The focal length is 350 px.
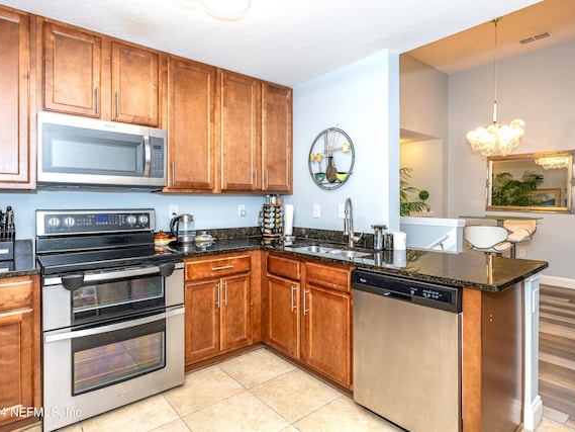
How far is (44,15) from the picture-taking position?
2.25m

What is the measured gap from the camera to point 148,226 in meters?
2.90

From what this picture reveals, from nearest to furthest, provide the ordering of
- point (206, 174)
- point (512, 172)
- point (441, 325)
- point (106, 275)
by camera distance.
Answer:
point (441, 325) < point (106, 275) < point (206, 174) < point (512, 172)

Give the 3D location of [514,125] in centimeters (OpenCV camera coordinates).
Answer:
(297, -117, 455)

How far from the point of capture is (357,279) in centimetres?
210

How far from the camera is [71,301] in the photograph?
6.63 feet

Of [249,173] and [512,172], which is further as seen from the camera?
[512,172]

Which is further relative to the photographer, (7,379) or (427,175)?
(427,175)

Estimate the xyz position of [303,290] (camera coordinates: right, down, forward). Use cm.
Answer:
(12, 54, 256)

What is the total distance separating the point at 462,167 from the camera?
5.94m

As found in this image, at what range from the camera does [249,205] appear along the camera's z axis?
3.67 m

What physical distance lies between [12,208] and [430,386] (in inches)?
112

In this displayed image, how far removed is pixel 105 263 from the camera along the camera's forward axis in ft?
6.95

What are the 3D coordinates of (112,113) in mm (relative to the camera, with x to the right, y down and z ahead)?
(-1247, -729, 2538)

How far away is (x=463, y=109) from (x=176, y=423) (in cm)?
605

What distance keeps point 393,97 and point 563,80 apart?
381cm

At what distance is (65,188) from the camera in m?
2.57

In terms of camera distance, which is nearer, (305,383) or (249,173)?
(305,383)

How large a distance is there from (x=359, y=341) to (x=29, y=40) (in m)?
2.76

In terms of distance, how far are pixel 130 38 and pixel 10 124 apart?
98 centimetres

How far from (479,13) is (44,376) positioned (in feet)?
10.8

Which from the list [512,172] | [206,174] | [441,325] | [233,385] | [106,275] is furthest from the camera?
[512,172]

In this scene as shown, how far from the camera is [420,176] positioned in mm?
6278
